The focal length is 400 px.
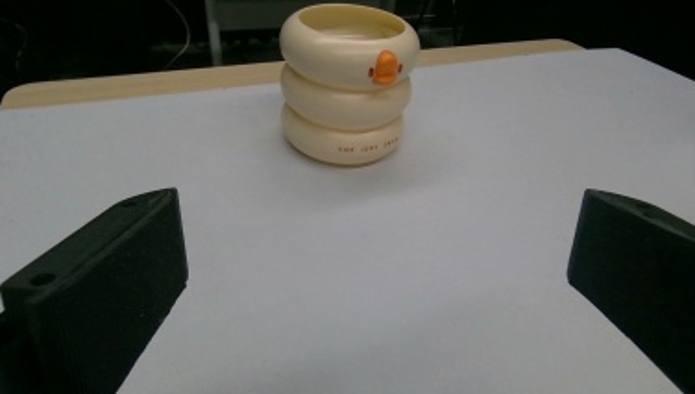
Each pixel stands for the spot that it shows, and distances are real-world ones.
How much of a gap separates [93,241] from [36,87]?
17.33 inches

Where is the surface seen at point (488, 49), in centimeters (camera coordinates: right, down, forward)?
(22.2, -23.3, 62.7)

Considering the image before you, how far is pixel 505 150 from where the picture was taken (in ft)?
1.213

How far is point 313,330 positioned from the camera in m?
0.211

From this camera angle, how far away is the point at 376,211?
288mm

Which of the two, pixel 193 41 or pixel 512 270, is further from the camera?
pixel 193 41

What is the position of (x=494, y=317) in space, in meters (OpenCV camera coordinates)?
(0.085, 0.069, 0.229)

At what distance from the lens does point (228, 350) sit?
0.196m

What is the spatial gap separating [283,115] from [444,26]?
2230 mm

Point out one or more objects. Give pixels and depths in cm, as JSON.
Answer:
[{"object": "cream pot", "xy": [348, 73], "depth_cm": 26.5}]

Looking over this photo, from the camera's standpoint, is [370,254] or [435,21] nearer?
[370,254]

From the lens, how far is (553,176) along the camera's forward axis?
0.346m

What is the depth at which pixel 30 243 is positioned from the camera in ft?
0.756

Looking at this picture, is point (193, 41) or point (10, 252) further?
point (193, 41)

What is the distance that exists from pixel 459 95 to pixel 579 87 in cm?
18.1

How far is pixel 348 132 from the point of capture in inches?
11.67

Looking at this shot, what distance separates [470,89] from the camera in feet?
1.518

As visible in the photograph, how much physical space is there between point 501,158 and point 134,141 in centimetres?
31.3
